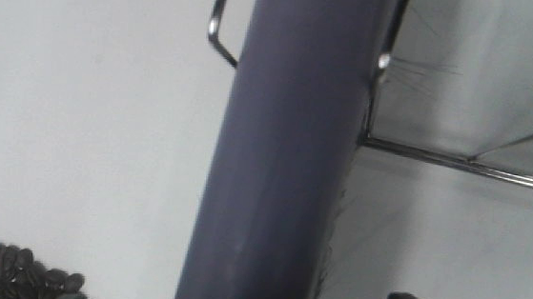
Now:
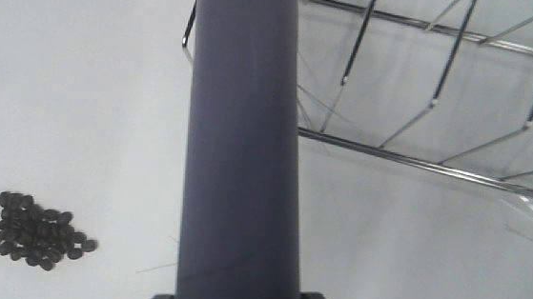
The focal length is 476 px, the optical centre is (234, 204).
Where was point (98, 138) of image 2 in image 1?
[116, 168]
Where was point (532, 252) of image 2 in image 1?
out of view
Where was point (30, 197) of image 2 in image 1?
[28, 252]
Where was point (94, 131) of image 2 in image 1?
[110, 158]
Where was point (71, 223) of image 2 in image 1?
[82, 290]
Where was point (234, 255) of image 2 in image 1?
moved
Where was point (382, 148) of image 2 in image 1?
out of view
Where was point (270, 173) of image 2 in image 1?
moved
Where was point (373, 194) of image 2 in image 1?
out of view
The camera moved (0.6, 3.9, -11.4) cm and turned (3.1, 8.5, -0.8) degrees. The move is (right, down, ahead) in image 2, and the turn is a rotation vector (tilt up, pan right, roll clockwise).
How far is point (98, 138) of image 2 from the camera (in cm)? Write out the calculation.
In image 1: (116, 168)
Lens distortion: small
With the camera's turn undone = (116, 168) rotated by (-3.1, -8.5, 0.8) degrees = (38, 190)
Parallax in x = 38 - 98 = -60 px
Pixels from centre = 38 - 234 = -196 px
Depth = (focal length * move right - pixels from centre * move ahead) / parallax = (476 * 0.6 - (-196) * (-11.4)) / (-60) = (285.6 - 2234.4) / (-60) = -1948.8 / (-60) = 32.5 cm
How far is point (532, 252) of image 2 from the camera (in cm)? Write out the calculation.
In image 1: out of view, so can't triangulate
Estimated depth: about 29.2 cm
